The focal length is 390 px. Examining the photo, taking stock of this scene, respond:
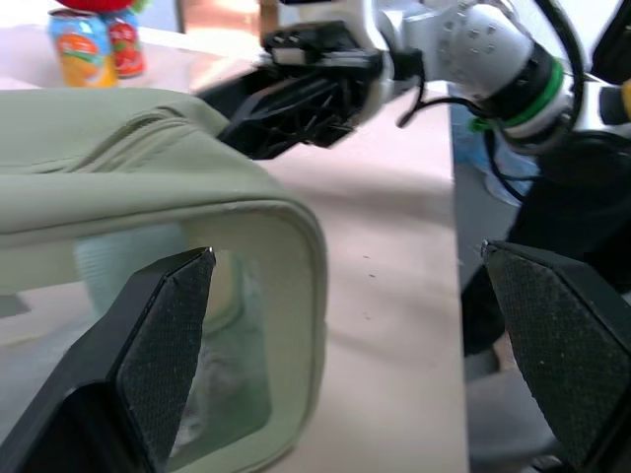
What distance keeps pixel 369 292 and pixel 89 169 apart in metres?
0.195

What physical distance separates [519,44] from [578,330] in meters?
0.247

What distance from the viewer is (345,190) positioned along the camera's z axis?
0.366 meters

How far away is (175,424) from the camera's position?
72 millimetres

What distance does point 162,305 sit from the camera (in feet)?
0.232

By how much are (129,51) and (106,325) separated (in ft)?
1.803

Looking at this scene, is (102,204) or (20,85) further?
(20,85)

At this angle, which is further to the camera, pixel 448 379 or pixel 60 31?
pixel 60 31

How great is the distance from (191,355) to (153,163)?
0.064 metres

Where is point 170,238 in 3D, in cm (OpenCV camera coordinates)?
(-3.9, 0.1, 10.2)

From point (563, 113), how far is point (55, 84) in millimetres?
544

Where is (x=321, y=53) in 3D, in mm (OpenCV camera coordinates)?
(2, -94, 201)

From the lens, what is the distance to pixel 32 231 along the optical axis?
0.291 ft

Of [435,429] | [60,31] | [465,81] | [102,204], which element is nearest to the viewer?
[102,204]

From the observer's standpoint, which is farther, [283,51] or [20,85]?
[20,85]

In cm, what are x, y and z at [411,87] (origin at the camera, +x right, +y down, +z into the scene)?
(6.0, -9.7, 25.4)

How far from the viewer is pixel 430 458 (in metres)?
0.189

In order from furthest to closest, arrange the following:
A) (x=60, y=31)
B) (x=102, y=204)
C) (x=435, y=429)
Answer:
(x=60, y=31), (x=435, y=429), (x=102, y=204)

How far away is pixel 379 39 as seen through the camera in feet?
0.737

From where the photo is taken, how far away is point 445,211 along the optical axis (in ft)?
1.166

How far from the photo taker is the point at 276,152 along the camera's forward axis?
0.193 metres

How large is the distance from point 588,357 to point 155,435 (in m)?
0.074

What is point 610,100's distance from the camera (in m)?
0.274
